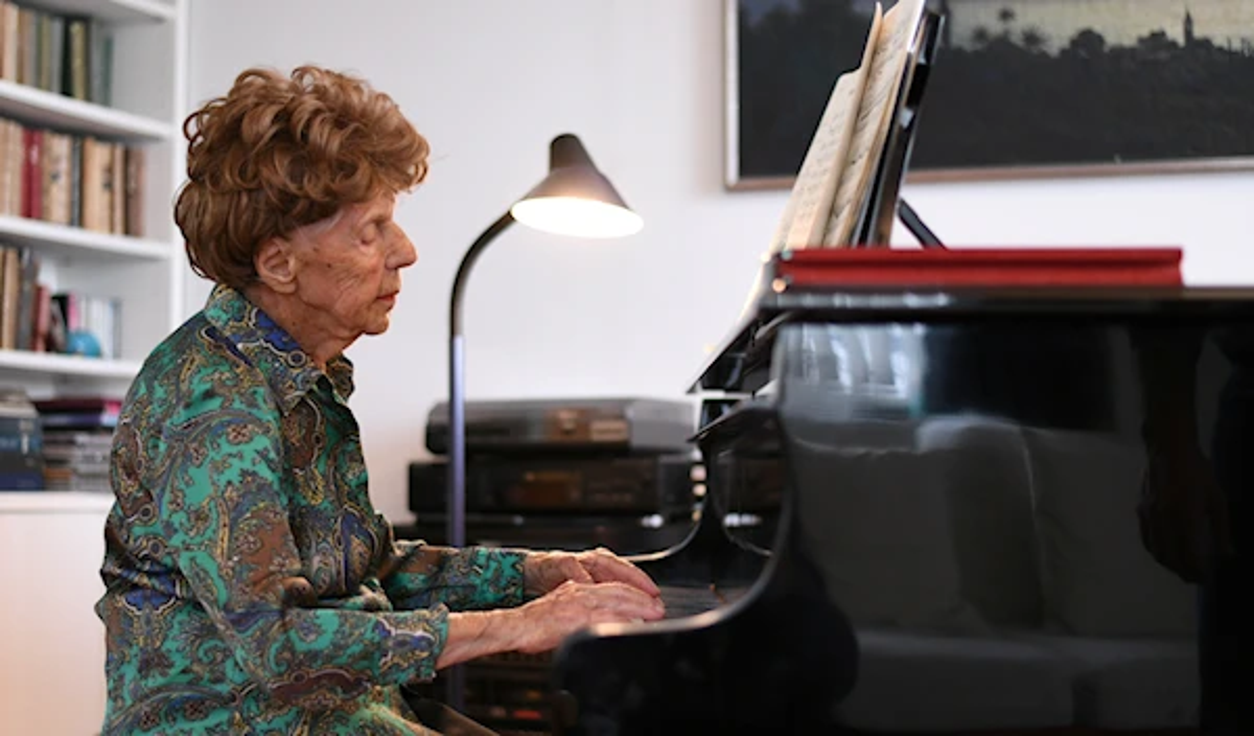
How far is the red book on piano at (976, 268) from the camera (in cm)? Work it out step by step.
Endpoints: (772, 265), (1182, 265)
Actual size ≈ 32.2 cm
Size in pixels = 1182 - 772 = 410 px
Focal length ≈ 1440 px
Distance = focal length * actual size / size in pixels = 1440 * 32.2 / 410 = 113.1 cm
